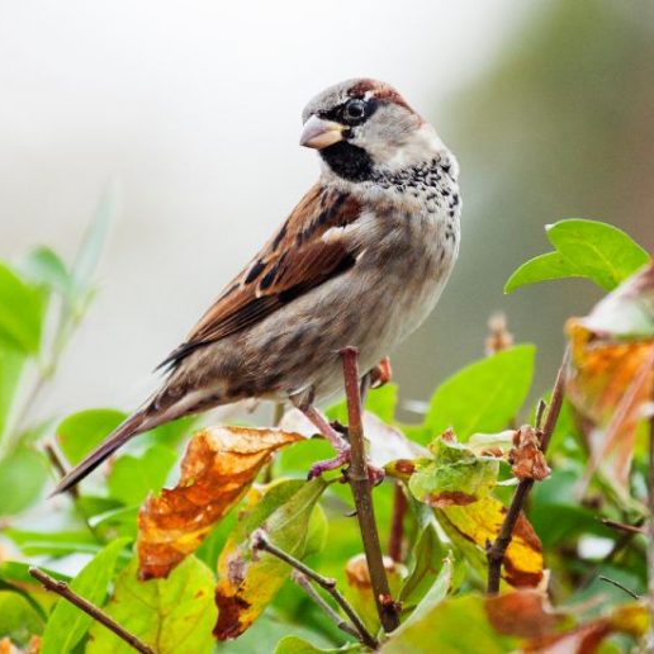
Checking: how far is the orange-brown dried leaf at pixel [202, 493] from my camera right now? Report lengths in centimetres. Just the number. 49.2
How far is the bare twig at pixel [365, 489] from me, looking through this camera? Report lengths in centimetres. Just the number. 46.2
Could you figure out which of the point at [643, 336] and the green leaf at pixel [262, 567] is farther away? green leaf at pixel [262, 567]
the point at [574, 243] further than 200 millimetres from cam yes
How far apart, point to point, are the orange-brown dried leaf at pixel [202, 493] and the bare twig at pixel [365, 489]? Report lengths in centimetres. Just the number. 5.1
